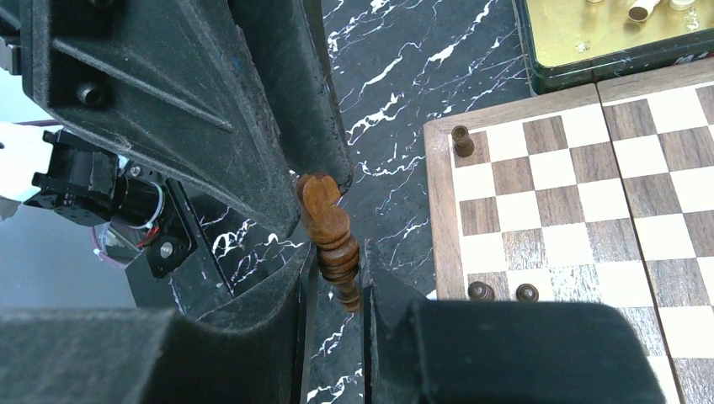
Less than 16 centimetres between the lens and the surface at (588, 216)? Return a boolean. False
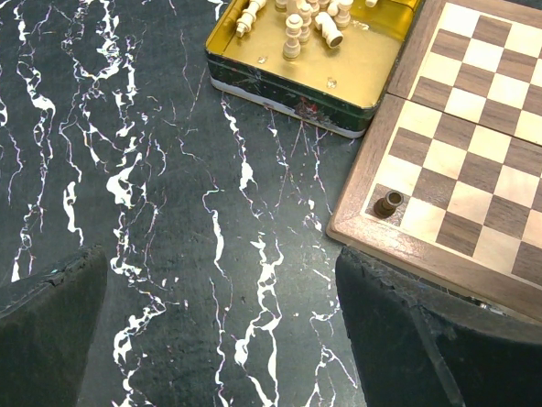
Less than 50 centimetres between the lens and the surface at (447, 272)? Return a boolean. True
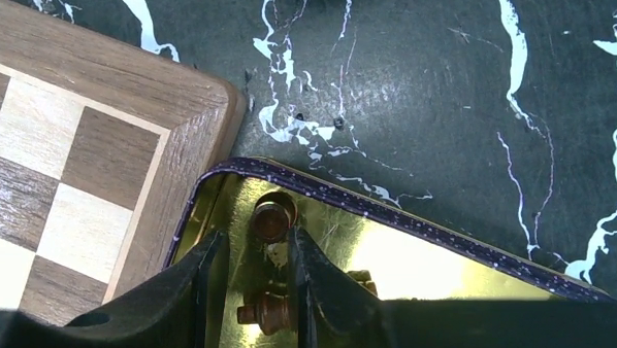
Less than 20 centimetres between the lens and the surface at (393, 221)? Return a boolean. True
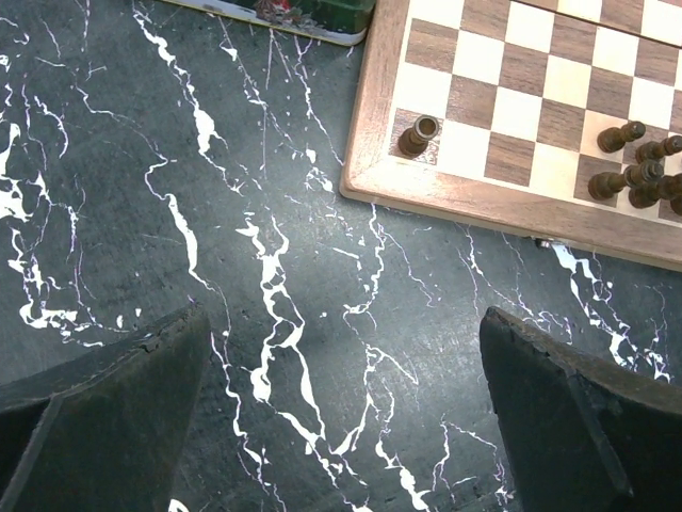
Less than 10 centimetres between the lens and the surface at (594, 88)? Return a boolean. False
